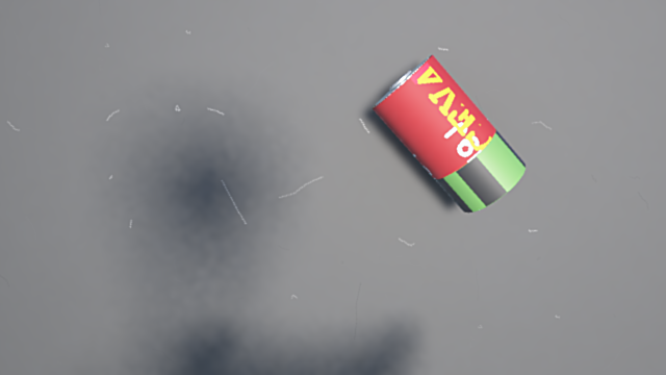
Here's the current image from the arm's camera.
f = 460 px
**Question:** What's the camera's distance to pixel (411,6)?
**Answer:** ~0.206 m

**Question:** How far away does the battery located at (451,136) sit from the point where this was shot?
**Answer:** ~0.182 m

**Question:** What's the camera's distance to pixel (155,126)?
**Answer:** ~0.217 m

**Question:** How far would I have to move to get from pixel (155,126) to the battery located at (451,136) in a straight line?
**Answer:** ~0.135 m

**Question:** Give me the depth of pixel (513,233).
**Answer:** ~0.222 m

